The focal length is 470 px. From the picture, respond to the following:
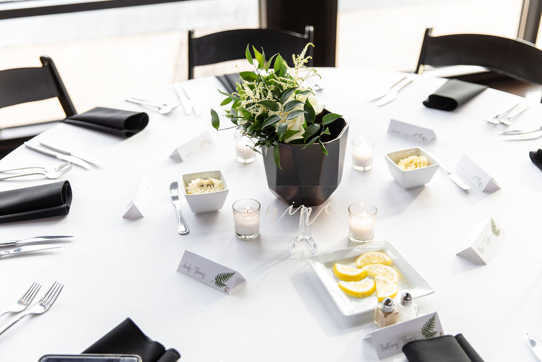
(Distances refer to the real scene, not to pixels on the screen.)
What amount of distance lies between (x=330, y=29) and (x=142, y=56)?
173 centimetres

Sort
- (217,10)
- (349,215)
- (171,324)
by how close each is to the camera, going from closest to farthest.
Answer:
1. (171,324)
2. (349,215)
3. (217,10)

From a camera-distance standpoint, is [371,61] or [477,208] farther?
[371,61]

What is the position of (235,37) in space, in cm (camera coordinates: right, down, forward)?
(-16, -65, 213)

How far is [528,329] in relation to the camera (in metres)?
0.84

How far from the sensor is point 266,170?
1181 millimetres

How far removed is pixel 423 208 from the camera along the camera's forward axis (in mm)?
1178

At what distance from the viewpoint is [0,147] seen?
2770mm

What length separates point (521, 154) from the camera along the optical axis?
1.38 metres

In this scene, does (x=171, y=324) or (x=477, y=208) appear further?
(x=477, y=208)

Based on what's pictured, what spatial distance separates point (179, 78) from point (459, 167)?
9.14 feet

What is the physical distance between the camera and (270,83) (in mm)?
1055

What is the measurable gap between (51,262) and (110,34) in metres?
2.70

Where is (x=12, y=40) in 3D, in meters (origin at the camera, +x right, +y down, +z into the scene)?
(-1.70, -0.92, 3.07)

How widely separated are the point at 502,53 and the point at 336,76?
71 cm

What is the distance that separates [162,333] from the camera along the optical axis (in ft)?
2.84

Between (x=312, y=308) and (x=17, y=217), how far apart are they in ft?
2.53

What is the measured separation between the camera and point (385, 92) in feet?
5.78

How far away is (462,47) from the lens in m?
2.05

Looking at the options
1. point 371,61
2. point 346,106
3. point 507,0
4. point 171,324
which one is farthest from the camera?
point 507,0

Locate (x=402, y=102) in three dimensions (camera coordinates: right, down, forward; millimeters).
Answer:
(480, -289, 1712)

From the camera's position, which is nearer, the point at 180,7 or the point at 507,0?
the point at 180,7

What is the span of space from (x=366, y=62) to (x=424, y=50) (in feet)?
5.85
